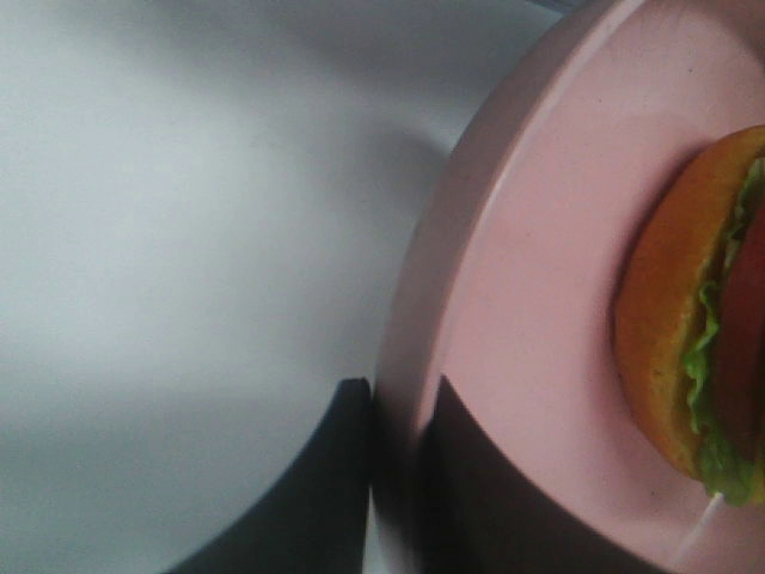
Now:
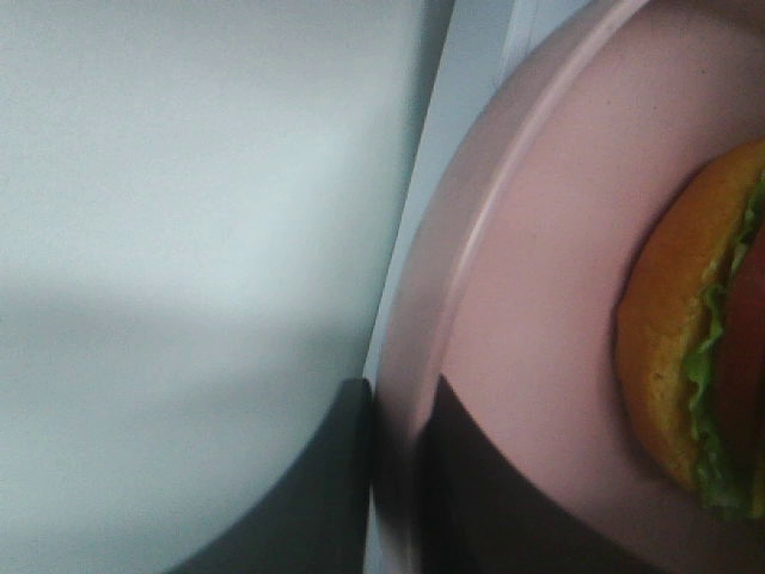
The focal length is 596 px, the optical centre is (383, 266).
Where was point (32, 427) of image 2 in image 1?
hidden
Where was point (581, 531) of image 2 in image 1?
on the gripper
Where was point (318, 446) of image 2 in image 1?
on the gripper
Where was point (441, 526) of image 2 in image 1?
on the gripper
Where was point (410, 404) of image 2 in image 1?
moved
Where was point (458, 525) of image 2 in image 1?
on the gripper
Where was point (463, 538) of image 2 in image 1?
on the gripper
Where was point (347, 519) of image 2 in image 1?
on the gripper
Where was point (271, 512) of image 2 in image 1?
on the gripper
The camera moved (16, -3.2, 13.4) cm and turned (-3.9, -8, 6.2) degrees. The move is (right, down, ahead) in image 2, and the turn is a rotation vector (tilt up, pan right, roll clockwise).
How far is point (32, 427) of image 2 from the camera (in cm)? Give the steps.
In image 1: hidden, so can't triangulate
Depth by eye ≈ 15.6 cm
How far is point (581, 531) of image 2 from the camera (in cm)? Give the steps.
In image 1: it moves with the camera, so can't triangulate
Depth by eye ≈ 6.6 cm
